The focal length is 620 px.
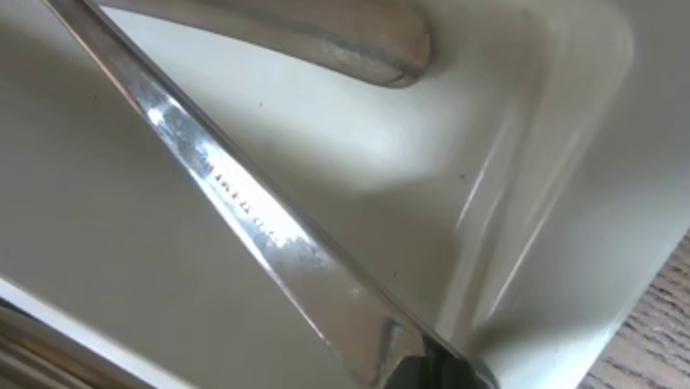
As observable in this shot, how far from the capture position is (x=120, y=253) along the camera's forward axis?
146 mm

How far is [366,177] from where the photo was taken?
0.15 meters

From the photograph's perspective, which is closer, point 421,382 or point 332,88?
point 421,382

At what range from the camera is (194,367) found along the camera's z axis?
5.08 inches

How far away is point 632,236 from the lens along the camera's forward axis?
0.08 meters

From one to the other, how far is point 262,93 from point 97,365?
0.11m

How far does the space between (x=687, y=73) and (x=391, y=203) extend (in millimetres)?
85

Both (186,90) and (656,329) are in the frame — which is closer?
(656,329)

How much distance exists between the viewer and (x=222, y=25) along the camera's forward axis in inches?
5.78

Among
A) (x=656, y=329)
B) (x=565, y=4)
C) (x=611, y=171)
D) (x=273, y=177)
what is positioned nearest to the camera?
(x=611, y=171)

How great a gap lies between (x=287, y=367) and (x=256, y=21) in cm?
7.6

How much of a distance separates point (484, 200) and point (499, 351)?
0.05m

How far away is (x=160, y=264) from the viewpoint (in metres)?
0.14

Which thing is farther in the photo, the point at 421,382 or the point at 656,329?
the point at 656,329

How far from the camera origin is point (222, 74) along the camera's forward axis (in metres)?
0.15

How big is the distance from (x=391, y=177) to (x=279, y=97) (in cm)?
3.3

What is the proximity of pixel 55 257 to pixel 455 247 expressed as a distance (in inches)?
3.45

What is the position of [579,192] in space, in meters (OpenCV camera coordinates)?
(0.032, 0.000, 0.081)

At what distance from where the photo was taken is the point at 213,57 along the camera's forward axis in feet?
0.50

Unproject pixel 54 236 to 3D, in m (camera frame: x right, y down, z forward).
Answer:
(-0.064, 0.009, 0.146)

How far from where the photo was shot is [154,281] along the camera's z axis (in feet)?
0.46

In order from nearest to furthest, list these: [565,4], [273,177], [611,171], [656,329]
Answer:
1. [611,171]
2. [565,4]
3. [656,329]
4. [273,177]

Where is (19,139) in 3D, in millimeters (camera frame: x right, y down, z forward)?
(-80, -14, 165)
